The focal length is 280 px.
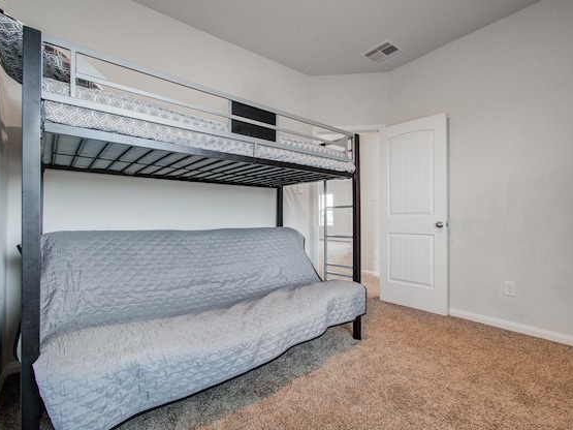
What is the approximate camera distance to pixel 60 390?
0.86 m

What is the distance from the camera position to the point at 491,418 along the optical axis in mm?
1148

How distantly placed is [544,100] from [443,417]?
2.35 meters

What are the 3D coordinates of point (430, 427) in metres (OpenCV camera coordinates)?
(0.59, 0.87, 1.11)

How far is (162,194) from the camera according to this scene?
7.48 feet

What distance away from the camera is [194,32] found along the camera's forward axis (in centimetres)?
250

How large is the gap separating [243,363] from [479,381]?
4.10ft

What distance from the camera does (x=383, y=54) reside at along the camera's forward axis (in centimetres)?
280

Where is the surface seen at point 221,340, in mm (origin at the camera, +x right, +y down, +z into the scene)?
(-259, 509, 1149)

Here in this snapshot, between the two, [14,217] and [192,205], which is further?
[192,205]

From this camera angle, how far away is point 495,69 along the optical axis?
2.31m

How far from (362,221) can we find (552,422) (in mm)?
3421

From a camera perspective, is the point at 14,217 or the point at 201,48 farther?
the point at 201,48

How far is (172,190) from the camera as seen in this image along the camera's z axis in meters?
2.33

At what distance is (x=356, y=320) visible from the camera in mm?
1935

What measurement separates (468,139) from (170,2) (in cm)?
274

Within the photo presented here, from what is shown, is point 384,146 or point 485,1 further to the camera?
point 384,146

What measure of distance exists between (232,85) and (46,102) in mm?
1891

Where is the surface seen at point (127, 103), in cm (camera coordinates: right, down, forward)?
(-67, -47, 122)

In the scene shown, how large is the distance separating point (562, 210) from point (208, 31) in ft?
10.5

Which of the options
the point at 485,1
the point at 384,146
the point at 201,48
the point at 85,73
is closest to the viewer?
the point at 85,73

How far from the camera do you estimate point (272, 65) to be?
3.02m

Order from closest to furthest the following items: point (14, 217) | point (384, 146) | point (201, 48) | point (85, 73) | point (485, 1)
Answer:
1. point (85, 73)
2. point (14, 217)
3. point (485, 1)
4. point (201, 48)
5. point (384, 146)
